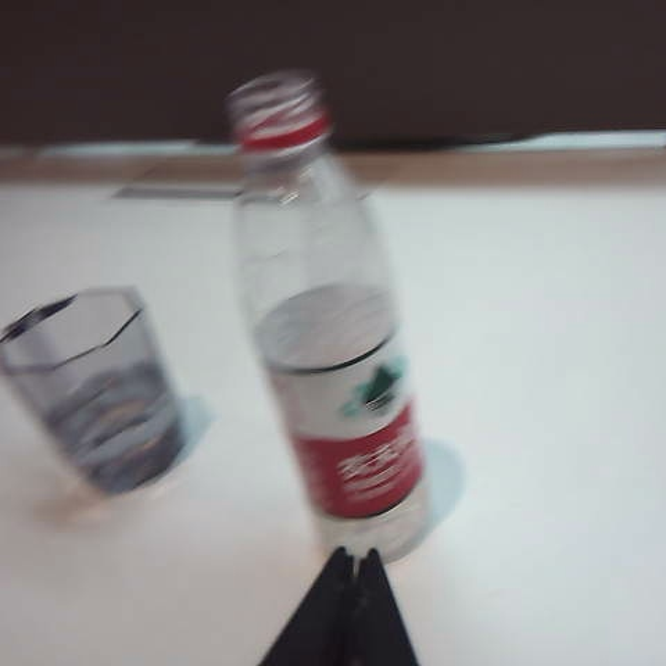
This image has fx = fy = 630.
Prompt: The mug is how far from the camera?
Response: 35.2 cm

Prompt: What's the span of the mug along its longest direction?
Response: 12.5 cm

